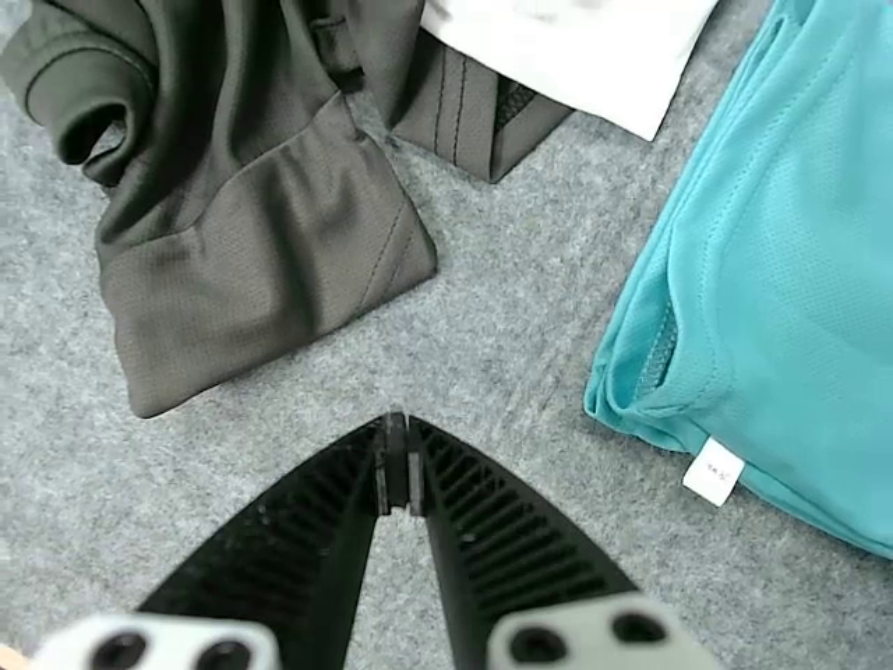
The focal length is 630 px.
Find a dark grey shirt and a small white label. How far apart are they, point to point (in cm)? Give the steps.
Dark grey shirt: at (239, 237), depth ≈ 18.0 cm
Small white label: at (712, 473), depth ≈ 19.0 cm
Offset across the image ≈ 15.4 cm
Depth offset = 19.0 − 18.0 = 1.0 cm
Straight-line distance = √(offset across the image² + depth offset²) = √(15.4² + 1.0²) = 15.4 cm
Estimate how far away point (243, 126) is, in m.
0.178
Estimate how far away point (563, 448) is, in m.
0.206
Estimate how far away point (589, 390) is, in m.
0.198
